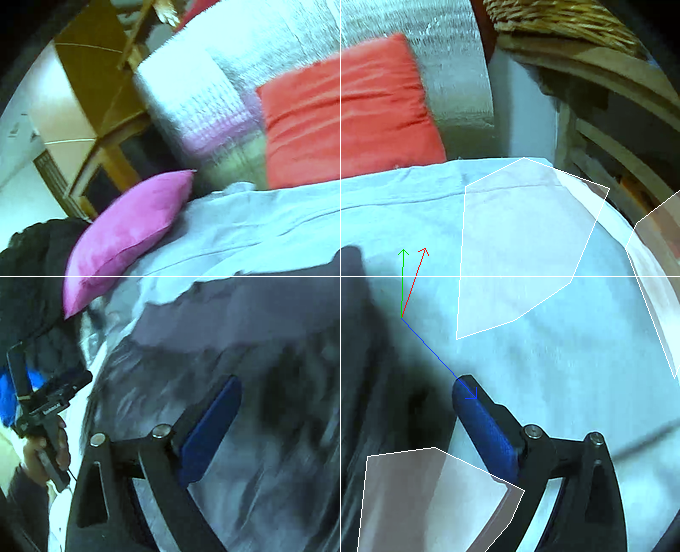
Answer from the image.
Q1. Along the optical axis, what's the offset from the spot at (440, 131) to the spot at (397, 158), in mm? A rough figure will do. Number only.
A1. -129

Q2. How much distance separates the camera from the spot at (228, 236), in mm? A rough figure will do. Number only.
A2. 399

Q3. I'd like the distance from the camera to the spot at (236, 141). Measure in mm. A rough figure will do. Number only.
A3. 634

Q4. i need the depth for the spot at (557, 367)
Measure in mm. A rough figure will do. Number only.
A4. 145

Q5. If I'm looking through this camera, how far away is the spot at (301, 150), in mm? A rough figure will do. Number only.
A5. 455

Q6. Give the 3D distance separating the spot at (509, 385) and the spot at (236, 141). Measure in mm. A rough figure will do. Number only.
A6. 831

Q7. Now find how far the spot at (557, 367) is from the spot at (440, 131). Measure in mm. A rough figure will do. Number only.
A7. 604

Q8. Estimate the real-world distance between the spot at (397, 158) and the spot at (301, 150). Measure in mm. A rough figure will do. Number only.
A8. 192

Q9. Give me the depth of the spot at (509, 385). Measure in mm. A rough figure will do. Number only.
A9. 156

